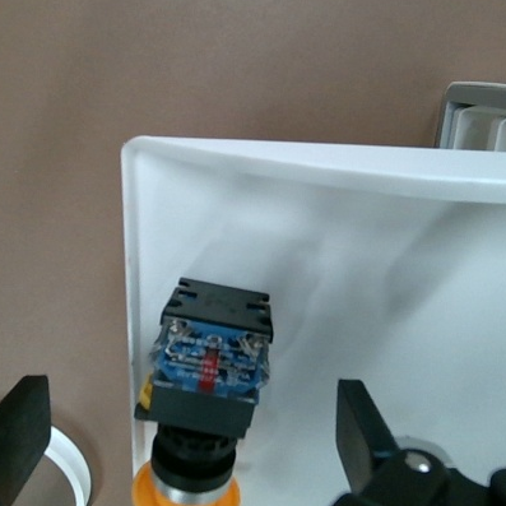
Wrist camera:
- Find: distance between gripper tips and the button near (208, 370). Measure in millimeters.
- 22 mm
